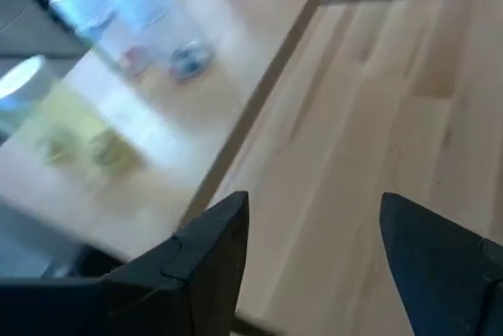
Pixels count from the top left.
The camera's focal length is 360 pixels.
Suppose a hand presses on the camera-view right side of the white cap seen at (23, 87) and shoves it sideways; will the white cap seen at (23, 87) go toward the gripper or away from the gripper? away from the gripper
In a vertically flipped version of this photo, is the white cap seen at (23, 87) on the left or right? left
